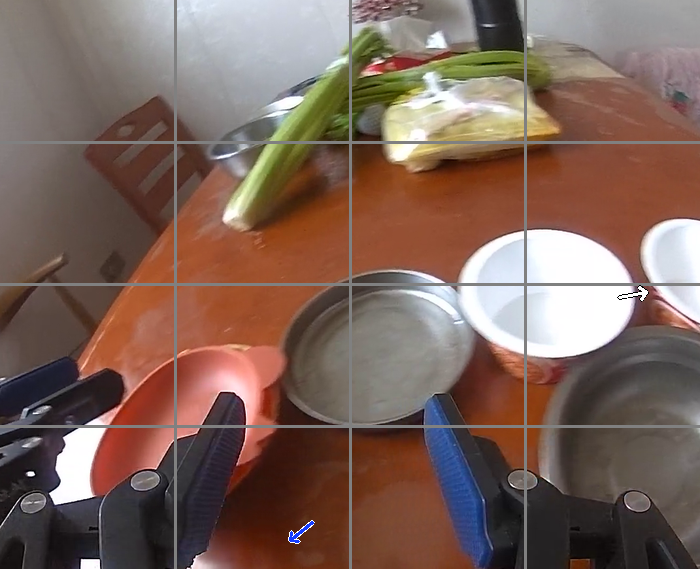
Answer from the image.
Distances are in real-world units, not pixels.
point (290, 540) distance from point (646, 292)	305 mm
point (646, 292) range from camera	251 mm
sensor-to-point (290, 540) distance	199 mm
